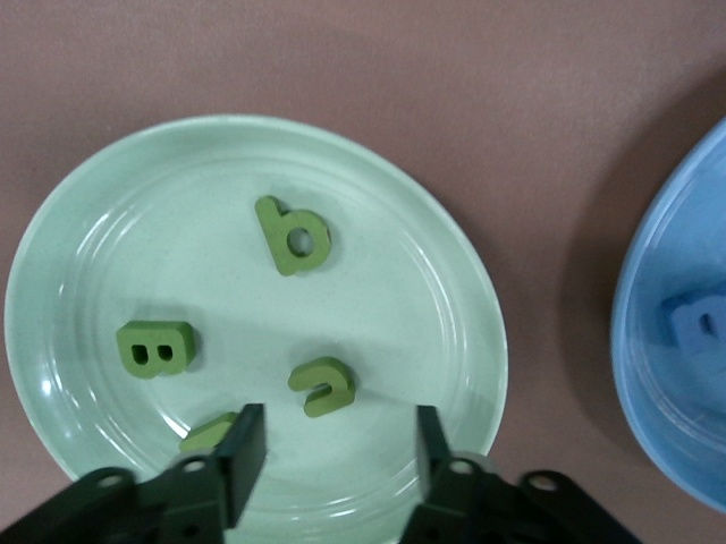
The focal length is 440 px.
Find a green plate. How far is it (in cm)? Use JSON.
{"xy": [69, 226], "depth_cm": 16.4}
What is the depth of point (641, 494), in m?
0.212
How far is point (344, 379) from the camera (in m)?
0.188
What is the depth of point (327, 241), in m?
0.171
